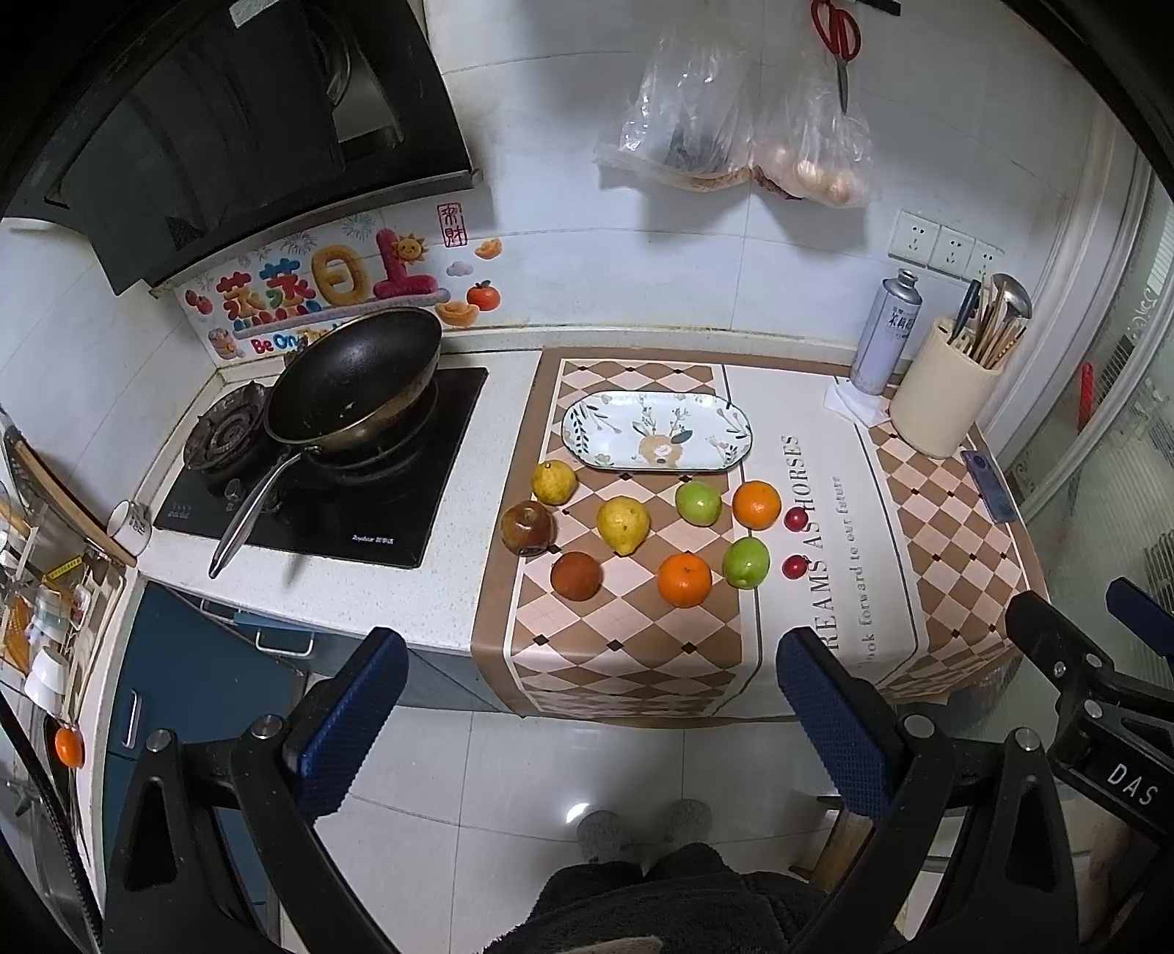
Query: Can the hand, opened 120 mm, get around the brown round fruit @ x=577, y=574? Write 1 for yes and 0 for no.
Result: 1
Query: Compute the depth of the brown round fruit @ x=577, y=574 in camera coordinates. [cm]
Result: 50.0 cm
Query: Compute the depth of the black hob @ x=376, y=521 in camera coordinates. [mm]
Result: 599 mm
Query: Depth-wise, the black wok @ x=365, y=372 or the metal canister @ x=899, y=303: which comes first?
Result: the metal canister
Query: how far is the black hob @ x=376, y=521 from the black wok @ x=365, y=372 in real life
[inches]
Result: 11.3 in
